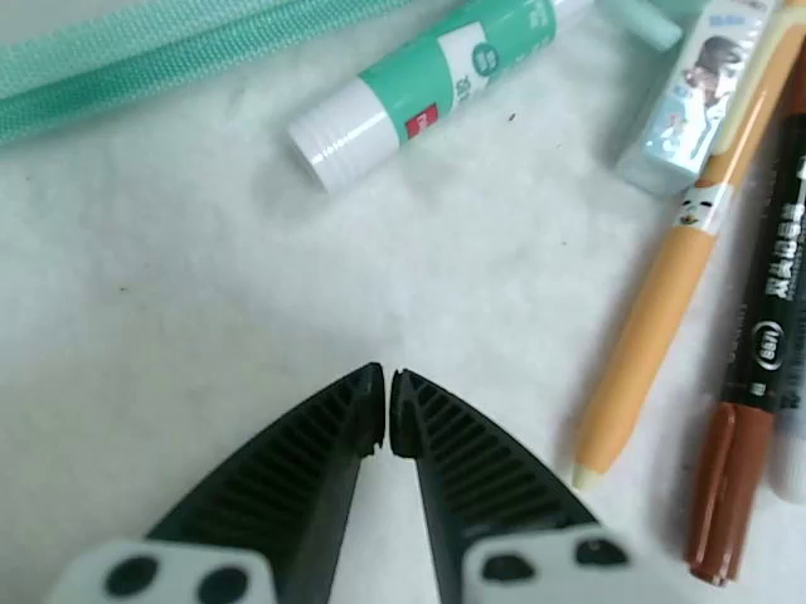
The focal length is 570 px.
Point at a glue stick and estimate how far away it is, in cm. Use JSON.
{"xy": [427, 81], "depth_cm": 14.5}
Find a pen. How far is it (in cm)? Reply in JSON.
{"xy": [680, 264], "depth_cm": 15.3}
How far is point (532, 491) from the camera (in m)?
0.09
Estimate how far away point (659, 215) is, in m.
0.16
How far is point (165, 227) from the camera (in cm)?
15.5
